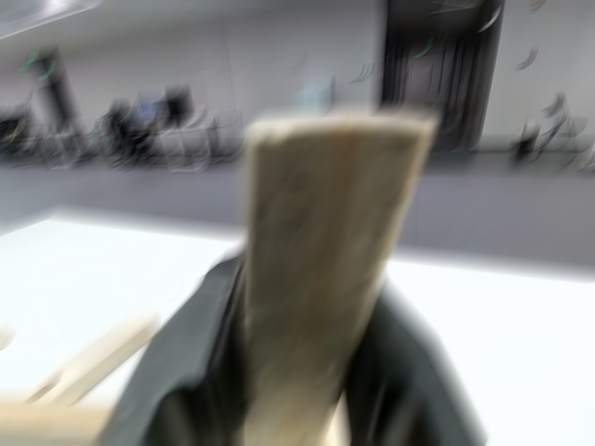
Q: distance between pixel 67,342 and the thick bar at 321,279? about 36.0 cm
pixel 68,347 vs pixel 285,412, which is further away pixel 68,347
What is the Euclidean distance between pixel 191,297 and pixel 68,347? about 32.6 cm
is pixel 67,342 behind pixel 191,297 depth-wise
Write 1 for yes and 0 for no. 1
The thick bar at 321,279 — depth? about 5.7 cm
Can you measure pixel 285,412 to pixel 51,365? about 31.8 cm
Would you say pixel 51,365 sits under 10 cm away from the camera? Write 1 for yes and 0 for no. 0
